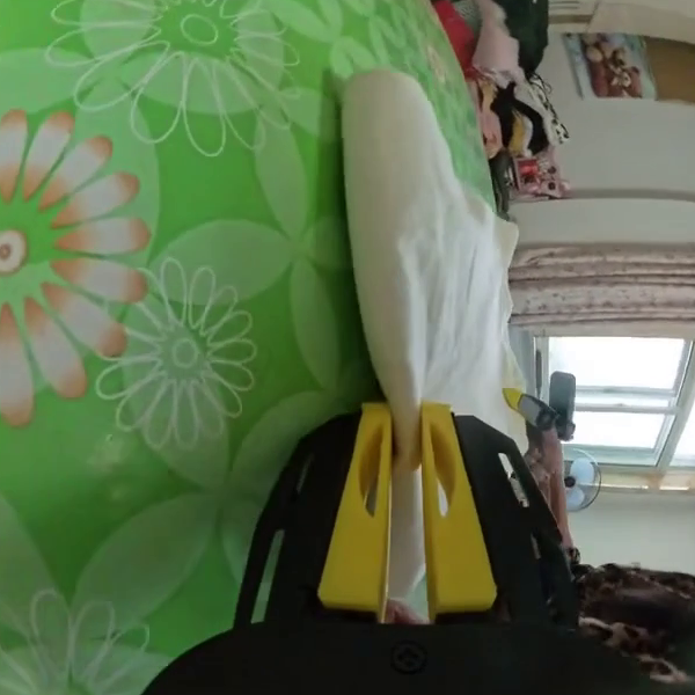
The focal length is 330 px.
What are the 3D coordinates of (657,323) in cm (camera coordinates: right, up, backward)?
(214.3, 28.5, -164.0)

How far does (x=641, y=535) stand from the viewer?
2.104 m

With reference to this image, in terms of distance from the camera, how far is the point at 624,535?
2.200m

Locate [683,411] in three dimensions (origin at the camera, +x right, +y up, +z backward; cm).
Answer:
(326.6, -45.7, -203.5)

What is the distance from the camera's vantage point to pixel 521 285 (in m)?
1.990

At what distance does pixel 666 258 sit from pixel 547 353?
1406mm

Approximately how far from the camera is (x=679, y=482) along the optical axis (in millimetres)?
2145

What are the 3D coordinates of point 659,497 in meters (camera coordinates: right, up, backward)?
(3.537, -1.551, -2.301)

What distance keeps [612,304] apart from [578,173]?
93.1cm

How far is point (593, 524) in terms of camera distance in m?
2.479

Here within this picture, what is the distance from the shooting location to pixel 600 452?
279.9cm

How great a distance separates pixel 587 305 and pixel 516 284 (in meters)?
0.554

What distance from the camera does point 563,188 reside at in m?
1.769

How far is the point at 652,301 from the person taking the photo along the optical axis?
1.590m

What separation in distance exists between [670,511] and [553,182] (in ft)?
11.943

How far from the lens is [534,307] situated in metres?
2.085
